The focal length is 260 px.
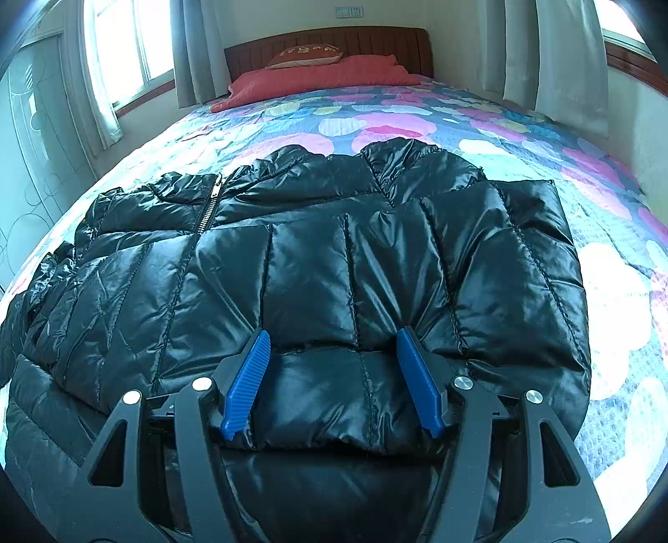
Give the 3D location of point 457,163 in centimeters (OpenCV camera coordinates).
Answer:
(9.8, -8.5, 17.6)

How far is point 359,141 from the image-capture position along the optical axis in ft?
1.053

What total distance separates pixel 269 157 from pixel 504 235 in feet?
0.671

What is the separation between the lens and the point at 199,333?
117 mm

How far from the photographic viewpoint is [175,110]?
1286 mm

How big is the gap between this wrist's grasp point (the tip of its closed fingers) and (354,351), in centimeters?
2.0

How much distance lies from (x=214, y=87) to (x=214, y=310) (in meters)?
1.651

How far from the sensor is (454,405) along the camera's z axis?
0.209 feet

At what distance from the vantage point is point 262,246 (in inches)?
5.81

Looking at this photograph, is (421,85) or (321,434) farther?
(421,85)

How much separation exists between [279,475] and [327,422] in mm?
30

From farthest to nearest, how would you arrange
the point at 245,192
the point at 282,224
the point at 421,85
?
the point at 421,85 → the point at 245,192 → the point at 282,224

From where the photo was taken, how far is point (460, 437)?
47mm

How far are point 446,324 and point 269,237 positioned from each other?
4.34 inches

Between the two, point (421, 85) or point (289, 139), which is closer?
point (289, 139)

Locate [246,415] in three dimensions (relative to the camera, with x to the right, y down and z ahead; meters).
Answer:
(-0.029, 0.048, 0.072)

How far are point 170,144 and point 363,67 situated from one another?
0.931 m

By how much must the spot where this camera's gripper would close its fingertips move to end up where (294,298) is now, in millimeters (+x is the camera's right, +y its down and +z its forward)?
(-21, -22, -4)

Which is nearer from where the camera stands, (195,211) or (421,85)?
(195,211)

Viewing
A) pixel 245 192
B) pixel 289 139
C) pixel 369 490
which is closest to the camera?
pixel 369 490

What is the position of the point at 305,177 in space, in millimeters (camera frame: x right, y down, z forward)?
(-22, -72, 191)

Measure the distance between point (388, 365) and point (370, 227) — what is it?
0.077 m

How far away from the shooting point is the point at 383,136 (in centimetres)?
32.7

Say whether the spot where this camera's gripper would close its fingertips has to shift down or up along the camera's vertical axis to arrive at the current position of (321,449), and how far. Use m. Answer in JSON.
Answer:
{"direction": "down", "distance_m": 0.033}

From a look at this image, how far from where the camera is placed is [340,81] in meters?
0.909

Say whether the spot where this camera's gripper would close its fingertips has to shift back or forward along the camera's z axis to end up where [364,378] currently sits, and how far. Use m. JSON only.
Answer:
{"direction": "back", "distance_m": 0.029}

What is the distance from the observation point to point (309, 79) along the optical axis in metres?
0.919
